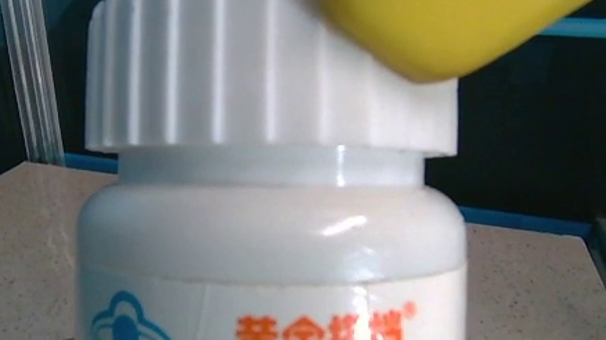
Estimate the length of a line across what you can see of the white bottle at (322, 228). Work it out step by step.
Actual size: about 4.2 cm
Endpoints: (79, 228), (464, 228)
Size in pixels = 464 - 79 = 385 px
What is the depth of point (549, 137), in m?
0.583
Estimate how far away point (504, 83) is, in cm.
57.8
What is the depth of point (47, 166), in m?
0.744
